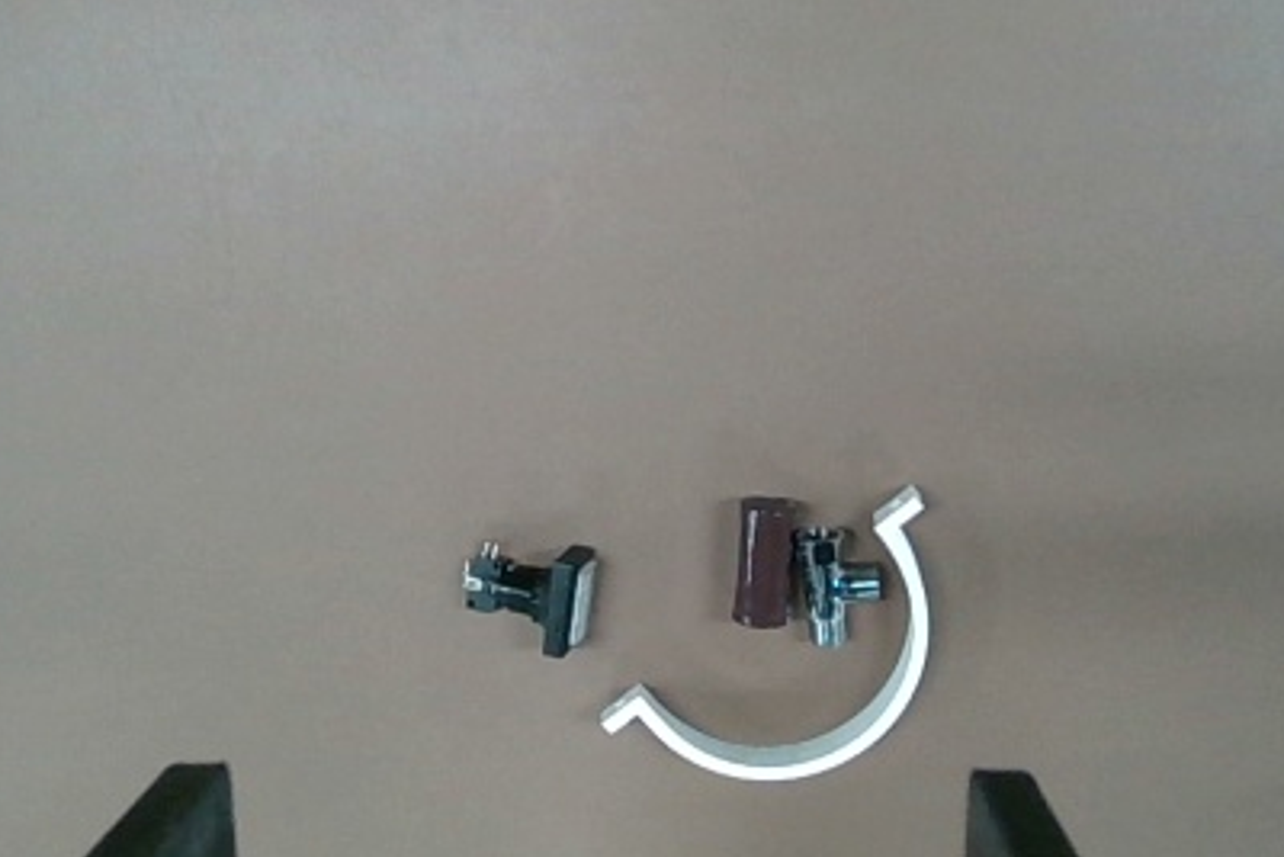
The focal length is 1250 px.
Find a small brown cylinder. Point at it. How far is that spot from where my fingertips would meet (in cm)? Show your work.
Where the fingertips would meet: at (599, 840), depth ≈ 16.4 cm
Small brown cylinder: at (765, 515), depth ≈ 61.4 cm
Ahead = object depth − fingertip depth = 61.4 − 16.4 = 45.0 cm
Right of the fingertips ≈ 5.4 cm
Down from the fingertips ≈ 0.9 cm
Straight-line distance = √(ahead² + right² + down²) = √(45.0² + 5.4² + 0.9²) = 45.3 cm
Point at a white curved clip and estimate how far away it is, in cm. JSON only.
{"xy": [836, 749], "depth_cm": 63.3}
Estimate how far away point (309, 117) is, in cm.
62.0
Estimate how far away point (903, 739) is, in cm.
64.9
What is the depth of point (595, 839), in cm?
66.8
